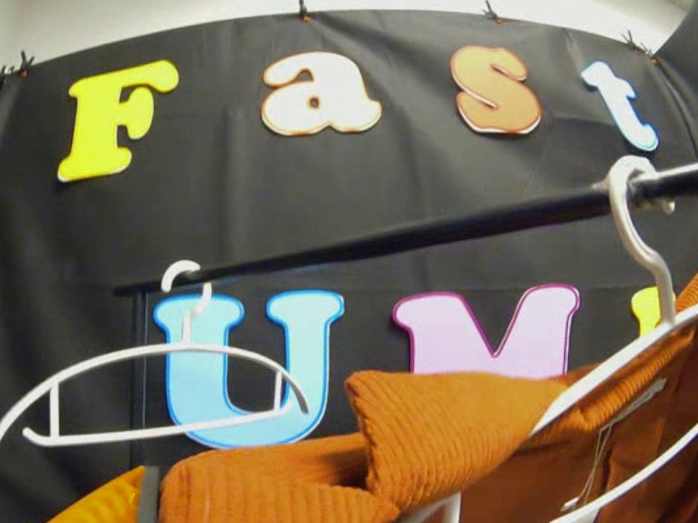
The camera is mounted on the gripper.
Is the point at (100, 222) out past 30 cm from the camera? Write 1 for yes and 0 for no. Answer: 1
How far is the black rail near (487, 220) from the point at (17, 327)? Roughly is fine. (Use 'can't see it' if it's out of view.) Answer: about 86 cm
